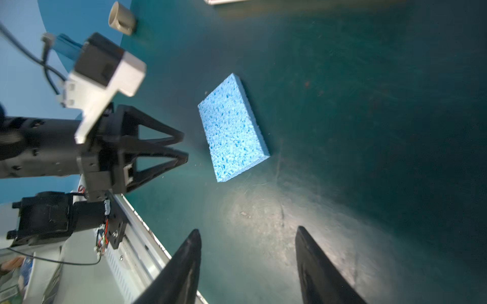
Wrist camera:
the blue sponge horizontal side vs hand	left
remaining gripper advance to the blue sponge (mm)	140
